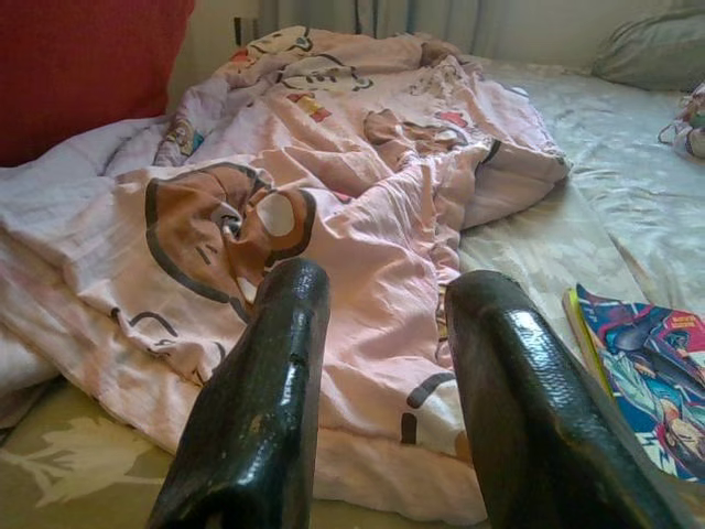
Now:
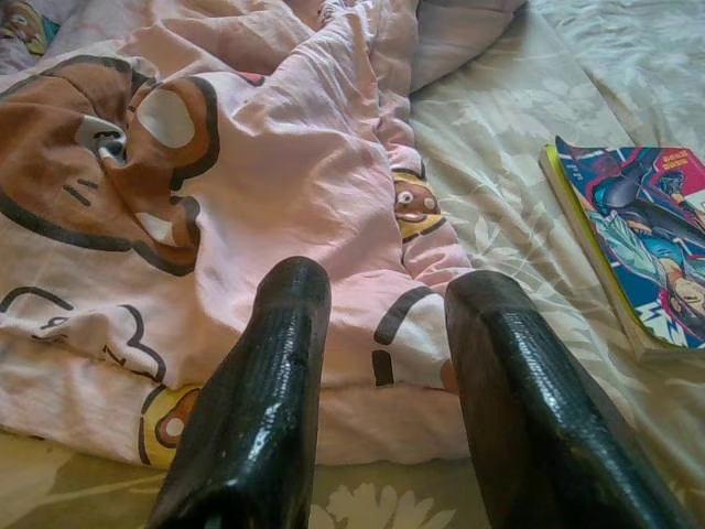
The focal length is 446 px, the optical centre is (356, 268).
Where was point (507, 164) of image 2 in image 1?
[534, 298]
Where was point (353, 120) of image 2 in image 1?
[413, 241]
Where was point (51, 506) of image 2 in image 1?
[124, 485]
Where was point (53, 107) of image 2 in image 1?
[205, 193]
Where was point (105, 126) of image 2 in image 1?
[231, 211]
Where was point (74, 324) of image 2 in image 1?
[179, 346]
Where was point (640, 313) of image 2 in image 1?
[635, 438]
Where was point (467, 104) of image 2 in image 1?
[507, 246]
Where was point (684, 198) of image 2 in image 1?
[688, 354]
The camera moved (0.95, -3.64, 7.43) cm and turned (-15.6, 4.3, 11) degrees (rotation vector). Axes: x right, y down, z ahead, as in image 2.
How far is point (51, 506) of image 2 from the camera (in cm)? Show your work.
In image 1: (124, 485)
Lens distortion: small
Without the rotation = (124, 485) rotated by (15.6, -4.3, -11) degrees = (138, 394)
Parallax in y = 394 - 506 = -112 px
Pixels from centre = 394 - 268 = 126 px
Depth = (focal length × move down - pixels from centre × move ahead) / parallax = (446 × (-3.64) - 126 × 7.43) / (-112) = (-1623.44 - 936.18) / (-112) = -2559.62 / (-112) = 22.9 cm
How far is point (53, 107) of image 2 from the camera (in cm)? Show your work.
In image 1: (205, 193)
Lens distortion: small
Without the rotation = (205, 193) rotated by (15.6, -4.3, -11) degrees = (127, 93)
Parallax in x = 127 - 53 = 74 px
Pixels from centre = 127 - 356 = -229 px
Depth = (focal length × move right - pixels from centre × move ahead) / parallax = (446 × 0.95 - (-229) × 7.43) / 74 = (423.7 - (-1701.47)) / 74 = 2125.17 / 74 = 28.7 cm
